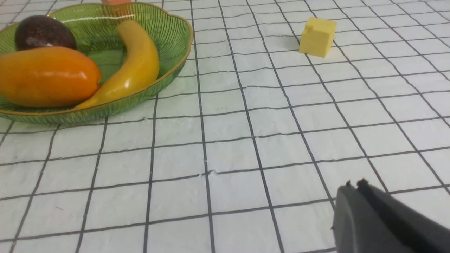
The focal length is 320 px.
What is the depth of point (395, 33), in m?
0.454
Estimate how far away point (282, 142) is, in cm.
30.7
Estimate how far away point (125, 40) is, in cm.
39.6
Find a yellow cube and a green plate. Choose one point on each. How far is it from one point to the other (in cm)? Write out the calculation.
Yellow cube: pixel (317, 36), depth ≈ 40.0 cm
Green plate: pixel (169, 42), depth ≈ 43.3 cm
Gap across the image ≈ 19.2 cm
Depth gap = 43.3 - 40.0 = 3.3 cm
Total distance = sqrt(gap across the image^2 + depth gap^2) = sqrt(19.2^2 + 3.3^2) = 19.5 cm
